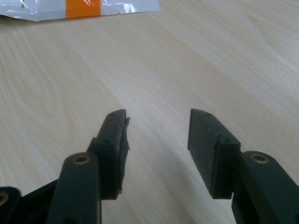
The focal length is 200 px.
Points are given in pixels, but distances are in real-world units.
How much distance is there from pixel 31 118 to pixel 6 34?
111 millimetres

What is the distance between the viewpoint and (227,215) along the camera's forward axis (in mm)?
117

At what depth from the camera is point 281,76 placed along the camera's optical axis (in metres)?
0.16

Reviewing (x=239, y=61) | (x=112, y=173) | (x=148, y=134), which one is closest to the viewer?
(x=112, y=173)

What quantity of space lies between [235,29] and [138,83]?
10.7 centimetres

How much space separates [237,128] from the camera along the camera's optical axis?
14.3cm

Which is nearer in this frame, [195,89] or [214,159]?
[214,159]

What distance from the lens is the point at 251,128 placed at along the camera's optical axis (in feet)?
0.47

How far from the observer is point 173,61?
174mm

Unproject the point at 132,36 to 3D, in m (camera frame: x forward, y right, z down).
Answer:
(0.190, -0.016, -0.071)

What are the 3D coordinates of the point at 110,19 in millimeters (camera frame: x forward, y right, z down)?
(204, -40, -93)

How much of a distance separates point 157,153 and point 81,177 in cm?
8.1

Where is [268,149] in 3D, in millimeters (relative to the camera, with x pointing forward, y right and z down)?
(135, 77, 25)

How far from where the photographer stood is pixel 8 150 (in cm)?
13.8

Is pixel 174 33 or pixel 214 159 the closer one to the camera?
pixel 214 159

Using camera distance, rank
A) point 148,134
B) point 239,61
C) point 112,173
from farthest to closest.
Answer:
point 239,61 > point 148,134 > point 112,173

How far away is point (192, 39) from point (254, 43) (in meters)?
0.05

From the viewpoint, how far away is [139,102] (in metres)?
0.15

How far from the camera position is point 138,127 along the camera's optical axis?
14.5 cm

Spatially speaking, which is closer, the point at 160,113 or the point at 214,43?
the point at 160,113

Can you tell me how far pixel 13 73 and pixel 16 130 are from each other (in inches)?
2.31

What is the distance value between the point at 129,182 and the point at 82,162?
0.221 ft

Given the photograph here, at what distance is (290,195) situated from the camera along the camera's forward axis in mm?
54
